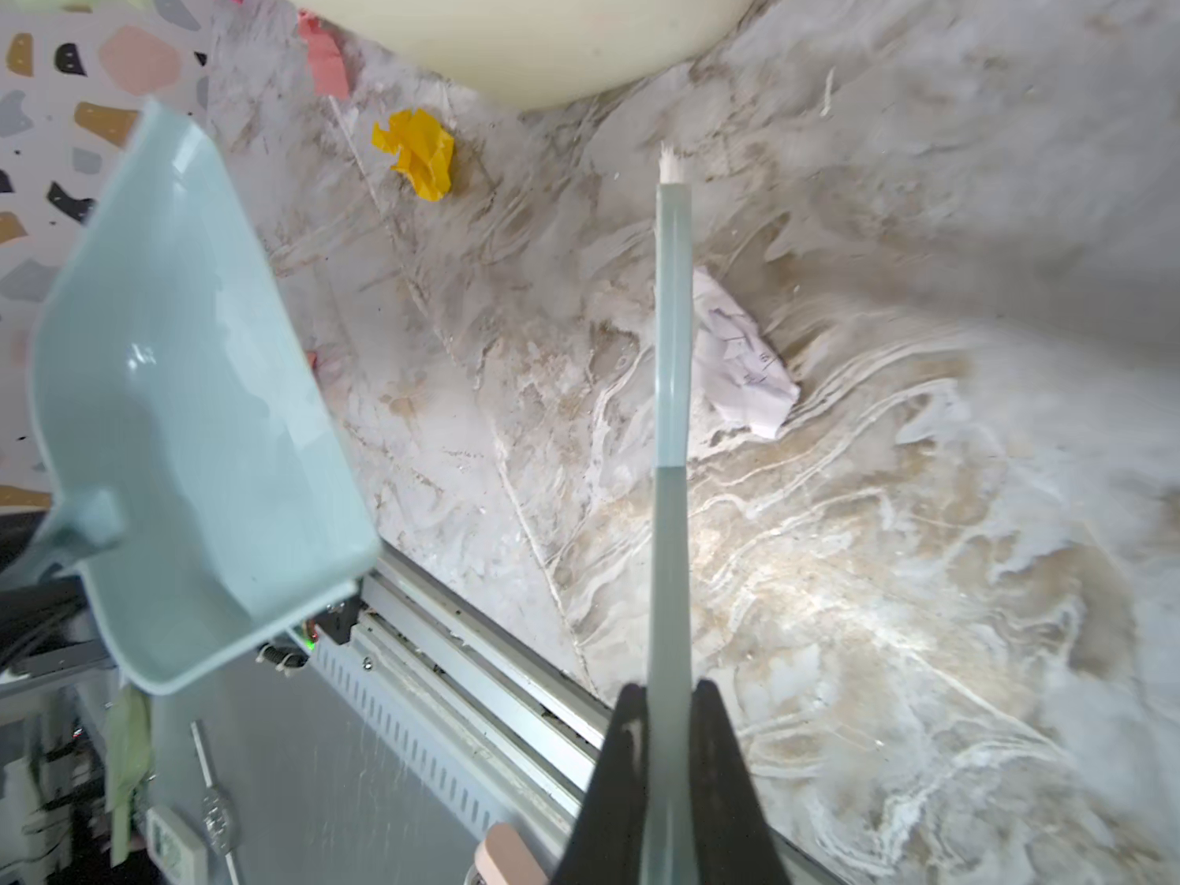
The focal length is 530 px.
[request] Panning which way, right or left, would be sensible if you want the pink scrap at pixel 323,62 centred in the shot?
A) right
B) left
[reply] B
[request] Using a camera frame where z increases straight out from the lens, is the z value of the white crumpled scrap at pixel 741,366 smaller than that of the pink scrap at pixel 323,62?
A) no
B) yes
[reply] B
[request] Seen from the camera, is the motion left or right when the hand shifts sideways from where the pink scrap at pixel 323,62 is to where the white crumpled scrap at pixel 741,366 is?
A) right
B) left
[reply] A
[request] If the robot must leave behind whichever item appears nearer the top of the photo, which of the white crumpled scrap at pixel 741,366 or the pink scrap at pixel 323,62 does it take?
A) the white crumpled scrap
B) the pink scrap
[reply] A
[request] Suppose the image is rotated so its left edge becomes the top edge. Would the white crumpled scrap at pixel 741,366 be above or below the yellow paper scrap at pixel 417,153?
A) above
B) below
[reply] B
